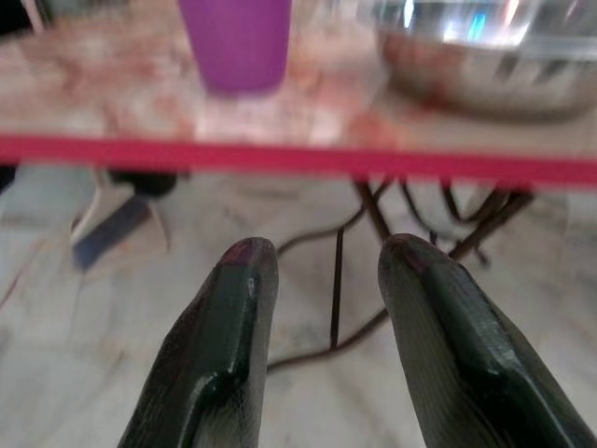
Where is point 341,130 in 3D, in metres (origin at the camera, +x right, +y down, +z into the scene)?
(0.021, -0.050, 0.194)

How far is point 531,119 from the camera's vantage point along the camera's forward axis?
0.190m

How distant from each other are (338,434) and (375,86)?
0.757 m

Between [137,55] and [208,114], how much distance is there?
5.82 inches

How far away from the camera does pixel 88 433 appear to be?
799 millimetres

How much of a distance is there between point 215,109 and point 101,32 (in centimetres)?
26.0

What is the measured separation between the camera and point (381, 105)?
21.8 centimetres

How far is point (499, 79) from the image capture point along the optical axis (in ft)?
0.568

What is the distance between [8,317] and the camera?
1012mm

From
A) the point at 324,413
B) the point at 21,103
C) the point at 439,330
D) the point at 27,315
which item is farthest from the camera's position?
the point at 27,315

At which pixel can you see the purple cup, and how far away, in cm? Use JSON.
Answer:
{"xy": [236, 42], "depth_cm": 20.5}

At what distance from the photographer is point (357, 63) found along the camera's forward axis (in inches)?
10.84

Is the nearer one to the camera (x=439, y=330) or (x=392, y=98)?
(x=439, y=330)

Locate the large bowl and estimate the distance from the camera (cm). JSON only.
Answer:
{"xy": [485, 51], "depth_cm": 16.3}

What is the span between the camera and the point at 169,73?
26.8cm

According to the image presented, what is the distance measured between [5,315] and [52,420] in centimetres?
37.5

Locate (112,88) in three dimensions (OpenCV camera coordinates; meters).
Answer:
(-0.124, -0.091, 0.245)

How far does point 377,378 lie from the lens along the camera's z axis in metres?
0.879

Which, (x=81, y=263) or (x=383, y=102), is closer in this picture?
(x=383, y=102)
